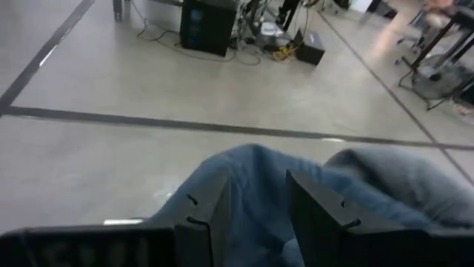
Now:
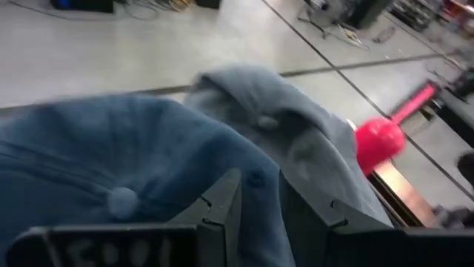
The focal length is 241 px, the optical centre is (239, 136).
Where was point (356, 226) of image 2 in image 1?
on the gripper
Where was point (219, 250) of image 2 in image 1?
on the gripper
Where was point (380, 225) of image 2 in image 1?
on the gripper
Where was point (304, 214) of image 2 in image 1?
on the gripper
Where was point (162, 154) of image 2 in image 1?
hidden
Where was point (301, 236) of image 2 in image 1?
on the gripper
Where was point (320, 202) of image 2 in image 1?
on the gripper
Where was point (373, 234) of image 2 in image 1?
on the gripper
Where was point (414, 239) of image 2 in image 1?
on the gripper
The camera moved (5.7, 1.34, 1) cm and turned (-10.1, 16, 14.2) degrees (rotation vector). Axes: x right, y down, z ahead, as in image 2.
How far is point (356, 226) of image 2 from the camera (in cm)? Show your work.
Same point in image 1: it moves with the camera, so can't triangulate
Depth ≈ 5.8 cm
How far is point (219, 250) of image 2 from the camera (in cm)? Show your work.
Same point in image 1: it moves with the camera, so can't triangulate
Depth ≈ 5.7 cm
